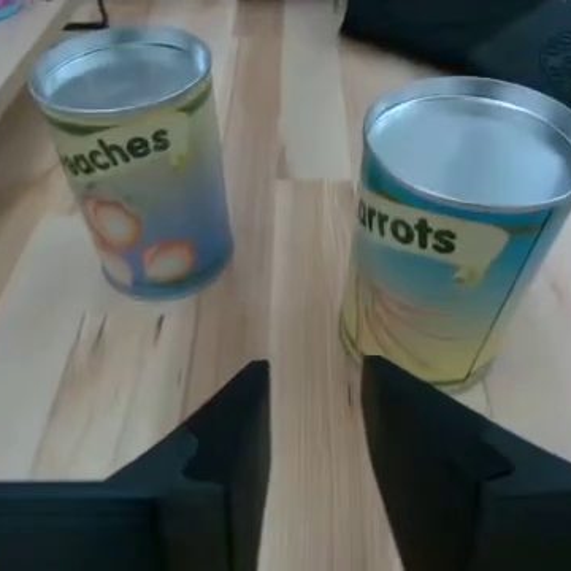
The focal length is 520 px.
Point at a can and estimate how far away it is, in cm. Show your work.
Position in the image: (481, 153)
Edges: (358, 190), (541, 259)
Apparent size = √((541 - 358)² + (259 - 190)²) = 196 px
Real size ≈ 5.8 cm
Distance = focal length × real size / apparent size = 520 × 5.8 / 196 = 15.4 cm
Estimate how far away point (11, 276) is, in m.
0.26
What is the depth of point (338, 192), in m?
0.29
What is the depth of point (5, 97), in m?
0.30
